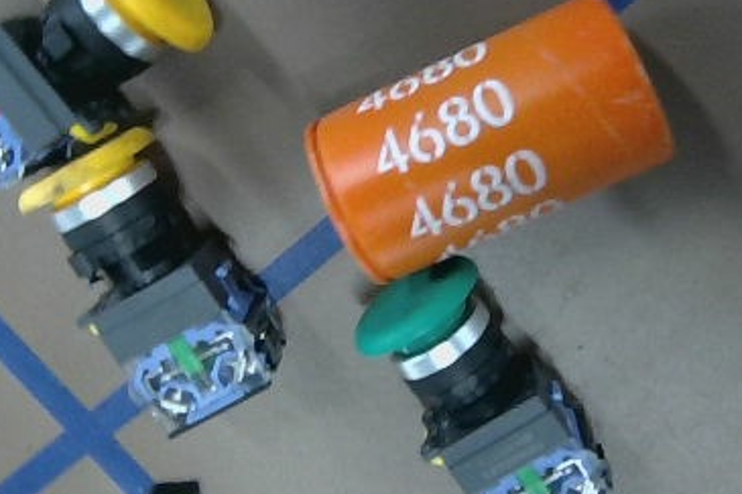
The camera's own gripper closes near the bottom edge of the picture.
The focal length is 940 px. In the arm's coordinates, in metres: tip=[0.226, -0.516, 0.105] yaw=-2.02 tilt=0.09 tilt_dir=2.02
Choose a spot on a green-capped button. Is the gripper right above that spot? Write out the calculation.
Green-capped button: pixel (419, 307)
Spot straight below the gripper: (484, 315)
Gap right in the picture ≈ -0.017 m
Gap up in the picture ≈ 0.005 m
Picture right, in the arm's axes = (cos(yaw), sin(yaw)) = (cos(-2.02), sin(-2.02)) = (-0.434, -0.901)
Picture up, in the arm's axes = (-sin(yaw), cos(yaw)) = (0.901, -0.434)
Move = gap right × picture right + gap up × picture up = -0.017 × (-0.434, -0.901) + 0.005 × (0.901, -0.434) = (0.012, 0.013) m
Goal = tip + move = (0.226, -0.516) + (0.012, 0.013) = (0.238, -0.503) m
Distance to move = √(0.012² + 0.013²) = 0.018 m
Lined up (within 0.02 m)? 0.018 < 0.02, so yes
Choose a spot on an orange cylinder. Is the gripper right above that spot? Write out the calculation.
Orange cylinder: pixel (541, 114)
Spot straight below the gripper: (484, 315)
Gap right in the picture ≈ 0.013 m
Gap up in the picture ≈ 0.056 m
Picture right, in the arm's axes = (cos(yaw), sin(yaw)) = (cos(-2.02), sin(-2.02)) = (-0.434, -0.901)
Picture up, in the arm's axes = (-sin(yaw), cos(yaw)) = (0.901, -0.434)
Move = gap right × picture right + gap up × picture up = 0.013 × (-0.434, -0.901) + 0.056 × (0.901, -0.434) = (0.045, -0.036) m
Goal = tip + move = (0.226, -0.516) + (0.045, -0.036) = (0.271, -0.552) m
Distance to move = √(0.045² + (-0.036)²) = 0.058 m
Lined up (within 0.02 m)? 0.058 ≥ 0.02, so no
